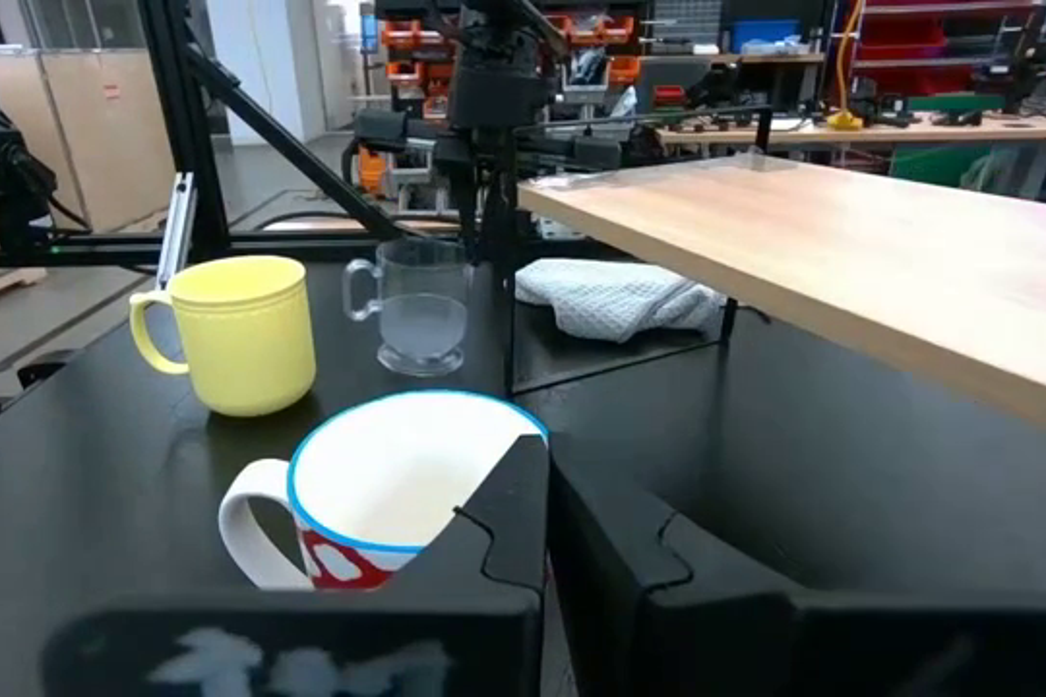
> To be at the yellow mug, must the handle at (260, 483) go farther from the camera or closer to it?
Farther
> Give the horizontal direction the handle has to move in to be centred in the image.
Right
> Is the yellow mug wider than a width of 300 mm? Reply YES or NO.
NO
